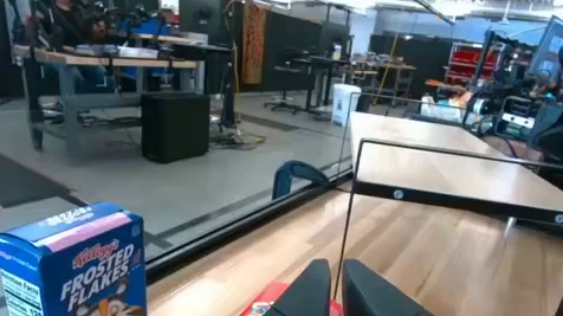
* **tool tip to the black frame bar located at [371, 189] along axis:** 19.6cm
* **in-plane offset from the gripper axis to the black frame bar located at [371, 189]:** 4.2cm to the right and 3.2cm down
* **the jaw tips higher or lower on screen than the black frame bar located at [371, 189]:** lower
